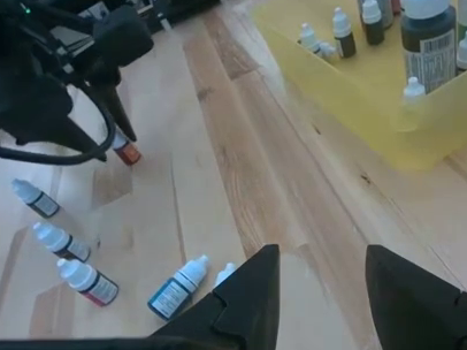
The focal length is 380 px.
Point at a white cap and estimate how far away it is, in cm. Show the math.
Location: (426, 4)
Endpoints: (400, 2), (449, 2)
Size in the image = 449 - 400 = 49 px
Actual size ~ 3.0 cm
Depth = focal length * actual size / size in the image = 380 * 3.0 / 49 = 23.3 cm
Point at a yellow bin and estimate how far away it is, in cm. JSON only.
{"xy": [415, 132], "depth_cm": 23.0}
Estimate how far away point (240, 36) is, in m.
0.518
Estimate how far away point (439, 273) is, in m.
0.211
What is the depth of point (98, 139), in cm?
44.7
